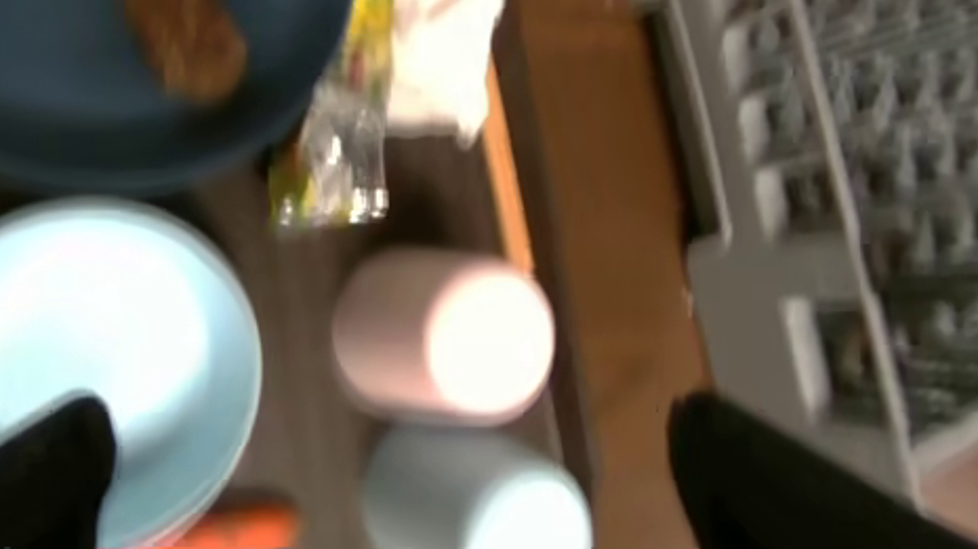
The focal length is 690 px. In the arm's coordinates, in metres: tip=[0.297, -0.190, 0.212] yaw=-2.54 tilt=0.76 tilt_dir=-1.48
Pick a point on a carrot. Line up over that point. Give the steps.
Carrot: at (232, 531)
Going straight down, the gripper lands at: (182, 353)
Error right in the image ≈ 0.024 m
Error up in the image ≈ -0.069 m
Image right, in the arm's axes = (cos(yaw), sin(yaw)) = (cos(-2.54), sin(-2.54)) = (-0.824, -0.566)
Image up, in the arm's axes = (-sin(yaw), cos(yaw)) = (0.566, -0.824)
Move = error right × image right + error up × image up = 0.024 × (-0.824, -0.566) + (-0.069) × (0.566, -0.824) = (-0.059, 0.043) m
New position = tip + move = (0.297, -0.190) + (-0.059, 0.043) = (0.238, -0.147) m
Distance to move = √((-0.059)² + 0.043²) = 0.073 m
Lined up already (within 0.02 m)? 0.073 ≥ 0.02, so no
